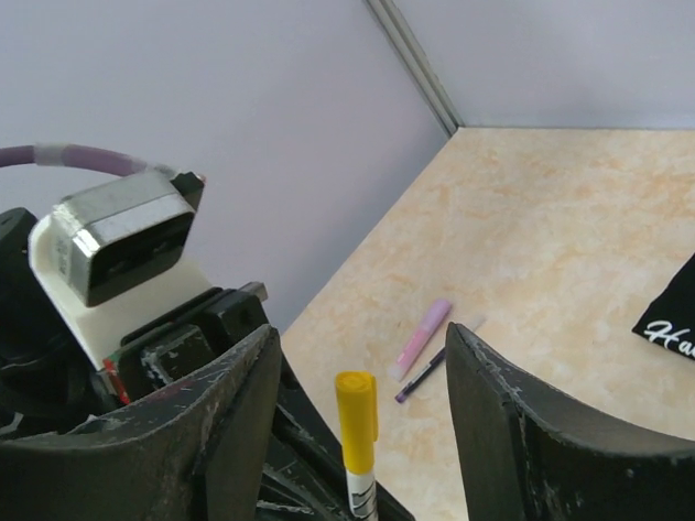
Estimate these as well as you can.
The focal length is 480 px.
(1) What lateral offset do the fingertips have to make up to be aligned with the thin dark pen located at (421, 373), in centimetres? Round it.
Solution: right 6 cm
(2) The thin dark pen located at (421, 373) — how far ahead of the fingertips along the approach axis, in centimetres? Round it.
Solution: 19 cm
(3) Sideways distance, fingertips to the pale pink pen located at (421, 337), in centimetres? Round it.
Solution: right 6 cm
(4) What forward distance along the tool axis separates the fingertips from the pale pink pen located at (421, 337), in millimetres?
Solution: 234 mm
